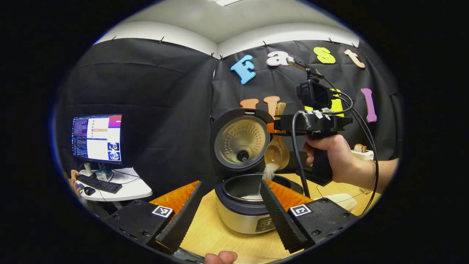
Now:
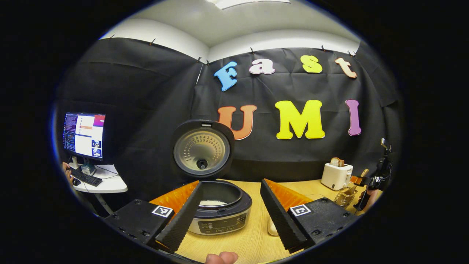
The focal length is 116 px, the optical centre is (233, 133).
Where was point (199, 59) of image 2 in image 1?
[212, 55]
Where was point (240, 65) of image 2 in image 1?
[256, 58]
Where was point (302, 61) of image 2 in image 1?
[315, 52]
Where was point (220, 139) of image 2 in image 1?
[261, 128]
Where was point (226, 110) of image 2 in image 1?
[248, 102]
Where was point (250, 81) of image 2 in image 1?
[269, 73]
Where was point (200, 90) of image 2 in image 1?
[218, 85]
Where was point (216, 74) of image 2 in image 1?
[232, 68]
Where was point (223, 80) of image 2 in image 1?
[241, 74]
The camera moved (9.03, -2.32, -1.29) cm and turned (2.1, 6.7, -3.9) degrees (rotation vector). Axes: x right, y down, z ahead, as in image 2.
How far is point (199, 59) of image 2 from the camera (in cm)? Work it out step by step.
Match in image 1: (212, 55)
Lens distortion: too large to triangulate
Estimated depth ≈ 96.0 cm
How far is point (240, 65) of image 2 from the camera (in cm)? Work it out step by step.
Match in image 1: (256, 58)
Lens distortion: too large to triangulate
Estimated depth ≈ 87.3 cm
